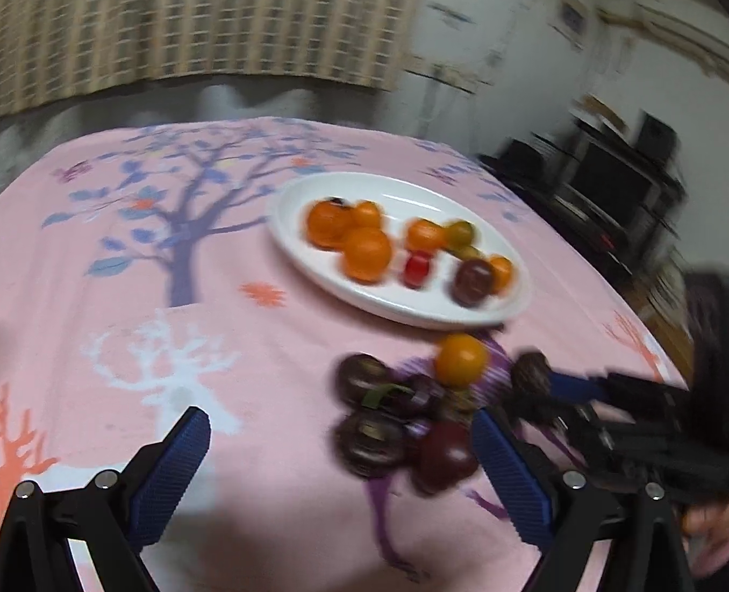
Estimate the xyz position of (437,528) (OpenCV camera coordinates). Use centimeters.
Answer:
(4.1, 11.9, 13.8)

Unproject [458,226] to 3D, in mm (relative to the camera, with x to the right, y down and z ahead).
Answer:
(98, -73, 330)

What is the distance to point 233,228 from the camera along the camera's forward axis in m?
0.288

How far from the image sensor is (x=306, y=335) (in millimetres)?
214

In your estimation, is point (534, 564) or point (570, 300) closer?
point (534, 564)

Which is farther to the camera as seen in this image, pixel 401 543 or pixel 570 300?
pixel 570 300

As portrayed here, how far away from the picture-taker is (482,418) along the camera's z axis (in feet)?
0.334

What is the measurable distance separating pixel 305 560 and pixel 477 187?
0.589 metres

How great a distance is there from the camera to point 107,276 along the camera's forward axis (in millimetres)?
203

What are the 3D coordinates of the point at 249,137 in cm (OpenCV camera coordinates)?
(-18.7, -27.2, 48.9)

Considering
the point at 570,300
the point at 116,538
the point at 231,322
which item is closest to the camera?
the point at 116,538

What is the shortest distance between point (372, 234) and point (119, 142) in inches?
19.25

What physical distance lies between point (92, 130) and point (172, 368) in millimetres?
1063

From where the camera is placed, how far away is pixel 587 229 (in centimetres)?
94.0

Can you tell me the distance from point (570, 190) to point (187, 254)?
163.1 centimetres

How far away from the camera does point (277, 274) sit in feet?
0.834

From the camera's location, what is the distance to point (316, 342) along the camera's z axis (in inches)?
8.33

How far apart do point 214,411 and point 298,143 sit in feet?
1.547

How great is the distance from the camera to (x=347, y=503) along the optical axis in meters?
0.140

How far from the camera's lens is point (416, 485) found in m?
0.156

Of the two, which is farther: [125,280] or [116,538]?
[125,280]

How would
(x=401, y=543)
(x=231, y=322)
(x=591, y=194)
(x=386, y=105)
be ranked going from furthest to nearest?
1. (x=591, y=194)
2. (x=386, y=105)
3. (x=231, y=322)
4. (x=401, y=543)

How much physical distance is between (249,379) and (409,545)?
12.8 centimetres
